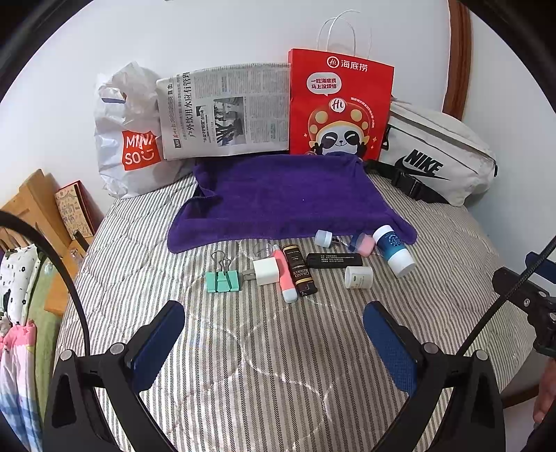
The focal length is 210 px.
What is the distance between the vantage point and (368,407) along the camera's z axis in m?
0.16

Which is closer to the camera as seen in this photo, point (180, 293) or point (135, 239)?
point (180, 293)

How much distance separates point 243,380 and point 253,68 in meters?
0.49

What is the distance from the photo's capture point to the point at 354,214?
30.6cm

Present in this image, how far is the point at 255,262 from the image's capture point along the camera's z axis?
26.2 centimetres

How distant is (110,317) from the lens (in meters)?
0.22

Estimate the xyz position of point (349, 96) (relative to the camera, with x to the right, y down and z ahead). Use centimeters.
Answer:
(16.0, -30.6, 35.2)

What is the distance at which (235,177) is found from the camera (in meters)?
0.43

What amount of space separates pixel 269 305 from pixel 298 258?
3.02 inches

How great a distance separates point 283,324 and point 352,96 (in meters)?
0.45

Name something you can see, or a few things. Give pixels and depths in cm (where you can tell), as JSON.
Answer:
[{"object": "wooden headboard", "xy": [31, 209]}, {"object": "white shopping bag", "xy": [128, 139], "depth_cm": 31.7}, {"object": "small white jar", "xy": [358, 277], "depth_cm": 24.4}, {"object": "red paper bag", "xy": [340, 108], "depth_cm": 37.2}, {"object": "dark brown tube", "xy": [300, 274], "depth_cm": 26.7}, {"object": "grey waist bag", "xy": [438, 156], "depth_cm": 35.0}]

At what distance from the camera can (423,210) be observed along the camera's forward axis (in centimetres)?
37.5

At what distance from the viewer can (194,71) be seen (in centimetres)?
29.6

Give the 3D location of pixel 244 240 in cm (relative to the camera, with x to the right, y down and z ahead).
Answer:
(-4.4, -0.1, 32.1)

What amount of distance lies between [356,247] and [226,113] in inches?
13.84

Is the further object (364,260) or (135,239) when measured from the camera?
(135,239)

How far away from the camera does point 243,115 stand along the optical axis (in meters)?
0.38

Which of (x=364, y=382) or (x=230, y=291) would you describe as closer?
(x=364, y=382)
